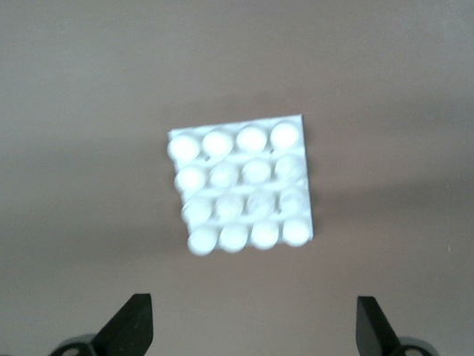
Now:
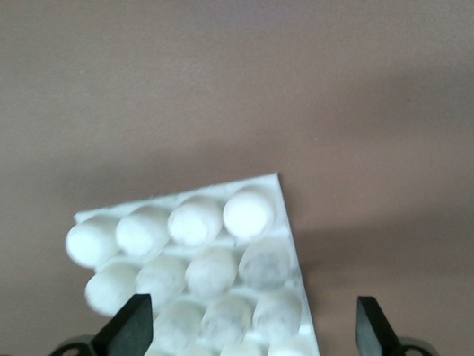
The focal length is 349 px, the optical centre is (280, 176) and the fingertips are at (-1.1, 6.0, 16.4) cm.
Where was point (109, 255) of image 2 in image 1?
[195, 156]
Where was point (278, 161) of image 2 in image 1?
[303, 107]
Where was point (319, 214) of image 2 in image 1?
[323, 141]
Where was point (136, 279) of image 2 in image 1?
[211, 172]
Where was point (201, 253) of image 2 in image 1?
[251, 160]
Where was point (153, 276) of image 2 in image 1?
[221, 171]
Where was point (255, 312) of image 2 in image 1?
[280, 196]
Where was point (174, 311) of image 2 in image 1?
[229, 196]
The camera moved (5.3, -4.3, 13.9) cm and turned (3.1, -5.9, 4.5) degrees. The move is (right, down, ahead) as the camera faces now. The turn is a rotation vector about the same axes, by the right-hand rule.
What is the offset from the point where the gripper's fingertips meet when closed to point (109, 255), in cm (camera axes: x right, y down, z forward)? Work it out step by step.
In image 1: (195, 156)
Lens distortion: small
Corrected for the turn = (195, 156) rotated by (-3.1, 5.9, -4.5) degrees = (232, 180)
Shift in x = 232 - 109 = 123 px
Pixels from centre = 232 - 280 = -48 px
Depth = (focal length * move right - pixels from centre * move ahead) / shift = (349 * 5.3 - (-48) * 13.9) / 123 = (1849.7 - (-667.2)) / 123 = 2516.9 / 123 = 20.5 cm
Right of the camera: about -10.2 cm
Down from the camera: about 4.7 cm
Offset = (right, down, depth) - fingertips = (-10.2, 4.7, 20.5) - (-1.1, 6.0, 16.4) = (-9.1, -1.3, 4.1) cm
Is that point where the fingertips would close? no
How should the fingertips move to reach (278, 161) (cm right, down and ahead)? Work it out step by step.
In image 1: (303, 107)
Lens distortion: small
Corrected for the turn = (303, 107) rotated by (-3.1, 5.9, -4.5) degrees = (334, 123)
Shift in x = 334 - 278 = 56 px
Pixels from centre = 334 - 280 = 54 px
Depth = (focal length * move right - pixels from centre * move ahead) / shift = (349 * 5.3 - 54 * 13.9) / 56 = (1849.7 - 750.6) / 56 = 1099.1 / 56 = 19.6 cm
Right of the camera = (x - centre x) * depth / focal length = (278 - 280) * 19.6 / 349 = -0.1 cm
Down from the camera = (y - centre y) * depth / focal length = (161 - 176) * 19.6 / 349 = -0.8 cm
Offset = (right, down, depth) - fingertips = (-0.1, -0.8, 19.6) - (-1.1, 6.0, 16.4) = (1.0, -6.8, 3.2) cm
Is that point where the fingertips would close? no
